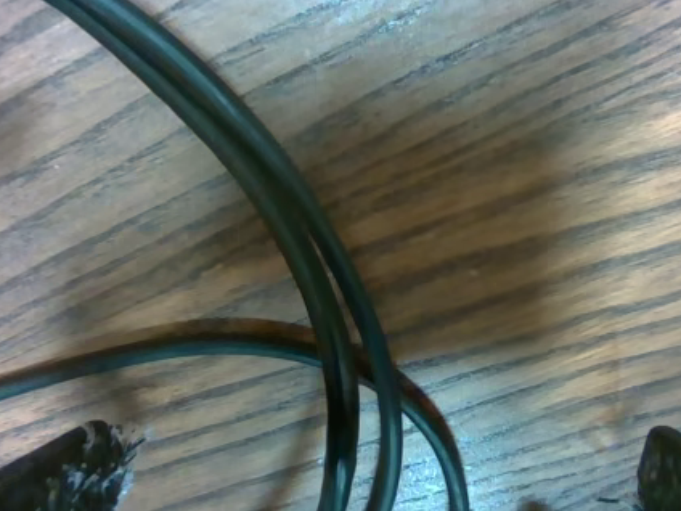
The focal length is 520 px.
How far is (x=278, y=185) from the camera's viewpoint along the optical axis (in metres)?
0.094

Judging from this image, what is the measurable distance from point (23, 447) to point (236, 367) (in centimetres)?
5.0

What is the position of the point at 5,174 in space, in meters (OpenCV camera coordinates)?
(-0.060, -0.015, 0.099)

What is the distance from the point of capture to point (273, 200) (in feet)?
0.312

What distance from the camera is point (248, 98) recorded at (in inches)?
3.62

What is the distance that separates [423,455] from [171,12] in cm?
9.5

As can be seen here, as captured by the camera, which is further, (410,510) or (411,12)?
(410,510)

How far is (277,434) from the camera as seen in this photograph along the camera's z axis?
0.108 m

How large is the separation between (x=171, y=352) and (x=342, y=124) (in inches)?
2.17

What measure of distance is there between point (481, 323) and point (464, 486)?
36mm

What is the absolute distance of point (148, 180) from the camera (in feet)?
0.319

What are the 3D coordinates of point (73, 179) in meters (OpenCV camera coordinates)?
(-0.048, -0.014, 0.098)

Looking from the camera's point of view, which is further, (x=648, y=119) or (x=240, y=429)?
(x=240, y=429)

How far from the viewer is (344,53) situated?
0.089 m

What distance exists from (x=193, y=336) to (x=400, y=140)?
2.15 inches

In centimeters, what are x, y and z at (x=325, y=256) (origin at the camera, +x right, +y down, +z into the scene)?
(-0.3, 0.0, 9.7)

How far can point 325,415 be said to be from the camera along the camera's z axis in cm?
10.6

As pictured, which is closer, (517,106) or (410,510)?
(517,106)

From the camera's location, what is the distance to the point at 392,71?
89mm

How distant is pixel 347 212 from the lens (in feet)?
0.313
